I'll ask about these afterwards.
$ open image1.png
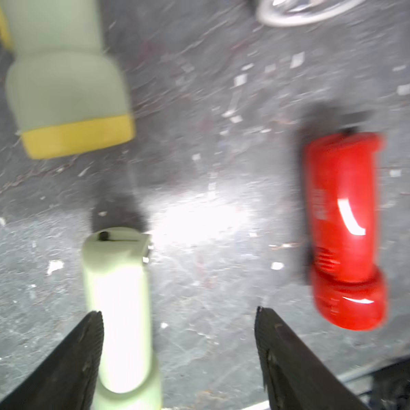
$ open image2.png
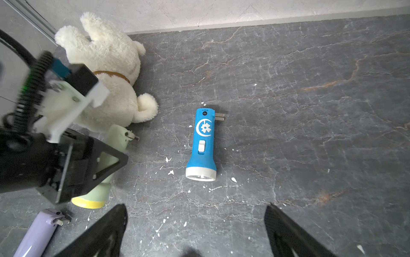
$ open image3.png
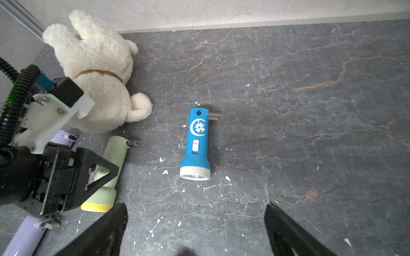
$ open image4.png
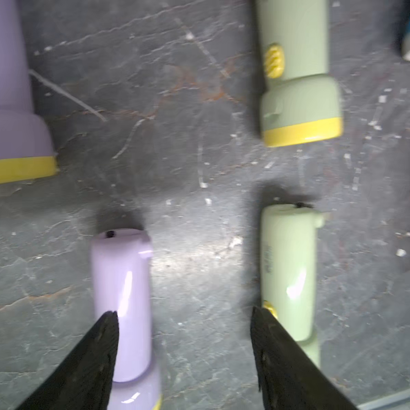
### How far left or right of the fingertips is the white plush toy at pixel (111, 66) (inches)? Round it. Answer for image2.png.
7 to the left

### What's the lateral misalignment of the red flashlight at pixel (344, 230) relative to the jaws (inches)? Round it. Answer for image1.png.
4 to the right

